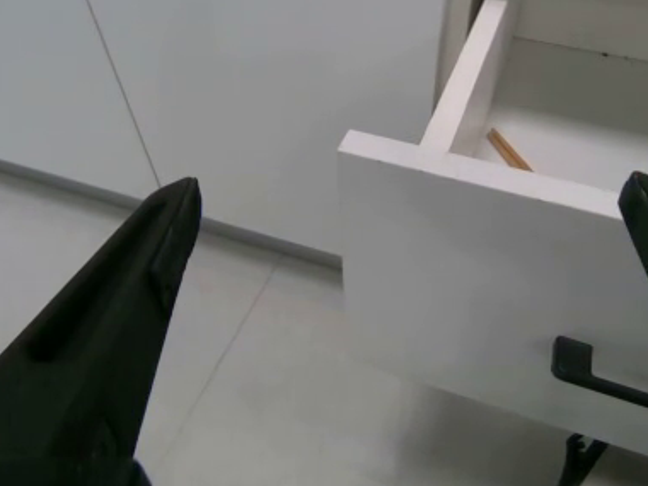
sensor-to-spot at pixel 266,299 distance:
0.82 m.
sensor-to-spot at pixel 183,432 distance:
0.72 m.
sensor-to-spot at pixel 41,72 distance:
0.72 m.
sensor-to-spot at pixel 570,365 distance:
0.31 m.
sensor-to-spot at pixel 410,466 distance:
0.67 m.
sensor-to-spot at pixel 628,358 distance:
0.31 m.
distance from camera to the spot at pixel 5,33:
0.70 m.
